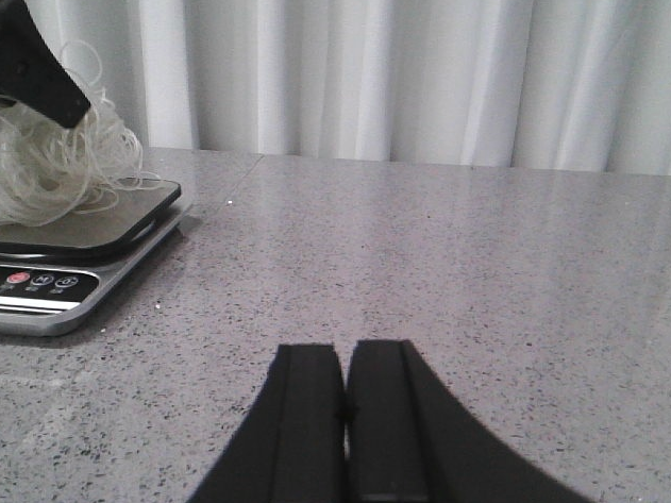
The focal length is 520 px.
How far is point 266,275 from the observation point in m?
0.377

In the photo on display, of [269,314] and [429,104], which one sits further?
[429,104]

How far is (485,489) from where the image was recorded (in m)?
0.064

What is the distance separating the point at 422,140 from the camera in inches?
27.54

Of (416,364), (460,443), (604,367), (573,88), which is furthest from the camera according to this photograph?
(573,88)

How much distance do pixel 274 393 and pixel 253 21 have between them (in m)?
0.652

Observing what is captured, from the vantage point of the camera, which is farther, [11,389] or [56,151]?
[56,151]

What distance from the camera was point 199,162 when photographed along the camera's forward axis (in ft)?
2.102

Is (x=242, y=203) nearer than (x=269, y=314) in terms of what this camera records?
No

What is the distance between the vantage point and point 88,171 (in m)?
0.362

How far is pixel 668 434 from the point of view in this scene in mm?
250

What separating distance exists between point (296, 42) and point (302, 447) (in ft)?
2.133

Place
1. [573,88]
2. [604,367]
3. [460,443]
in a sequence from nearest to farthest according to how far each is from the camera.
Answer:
1. [460,443]
2. [604,367]
3. [573,88]

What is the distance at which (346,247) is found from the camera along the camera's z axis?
1.407 feet

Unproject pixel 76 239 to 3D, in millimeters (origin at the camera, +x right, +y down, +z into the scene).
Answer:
(-163, -7, 331)

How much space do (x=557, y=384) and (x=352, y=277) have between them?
0.155 meters

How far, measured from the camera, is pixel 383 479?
2.89 inches

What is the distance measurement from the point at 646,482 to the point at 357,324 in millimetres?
162

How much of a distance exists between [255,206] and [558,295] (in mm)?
281

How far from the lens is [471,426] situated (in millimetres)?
77

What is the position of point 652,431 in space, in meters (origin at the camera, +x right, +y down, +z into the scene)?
(0.150, 0.085, 0.252)

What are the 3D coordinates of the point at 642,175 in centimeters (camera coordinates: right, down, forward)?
(39.0, -9.6, 67.0)

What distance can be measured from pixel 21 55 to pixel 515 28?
0.541 m
